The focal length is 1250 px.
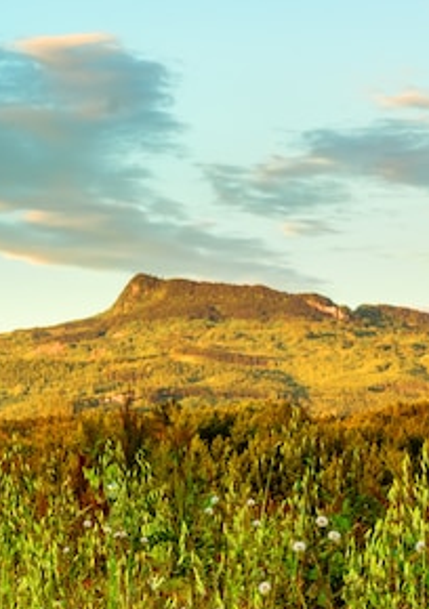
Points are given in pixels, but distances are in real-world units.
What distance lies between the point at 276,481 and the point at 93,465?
156 centimetres

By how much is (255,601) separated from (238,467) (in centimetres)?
362

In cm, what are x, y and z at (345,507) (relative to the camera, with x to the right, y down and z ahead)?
(87, 134, 850)

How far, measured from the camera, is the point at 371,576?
21.6 ft

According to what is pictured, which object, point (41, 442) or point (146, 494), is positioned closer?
point (146, 494)

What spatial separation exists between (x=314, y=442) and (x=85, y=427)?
96.2 inches

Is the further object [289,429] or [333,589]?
[289,429]

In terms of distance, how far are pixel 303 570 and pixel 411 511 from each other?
46.6 inches

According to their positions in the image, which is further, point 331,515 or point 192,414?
point 192,414

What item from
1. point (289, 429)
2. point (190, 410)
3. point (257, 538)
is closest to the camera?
point (257, 538)

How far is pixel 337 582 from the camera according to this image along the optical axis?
8.18 m

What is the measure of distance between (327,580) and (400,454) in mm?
3762

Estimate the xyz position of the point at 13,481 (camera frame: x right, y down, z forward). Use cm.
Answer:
(-155, 136, 978)

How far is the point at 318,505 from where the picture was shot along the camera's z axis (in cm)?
911

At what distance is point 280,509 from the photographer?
8.08m

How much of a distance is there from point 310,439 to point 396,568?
395 cm

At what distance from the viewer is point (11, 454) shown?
36.0 ft

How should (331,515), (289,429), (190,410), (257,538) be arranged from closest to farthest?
1. (257,538)
2. (331,515)
3. (289,429)
4. (190,410)

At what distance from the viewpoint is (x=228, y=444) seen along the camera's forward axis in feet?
35.1

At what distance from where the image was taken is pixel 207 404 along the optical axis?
52.7ft

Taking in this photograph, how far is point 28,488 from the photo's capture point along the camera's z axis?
10044 millimetres

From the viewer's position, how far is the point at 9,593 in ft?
25.1

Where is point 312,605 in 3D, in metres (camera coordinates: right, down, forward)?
(0.58, 1.80, 7.74)
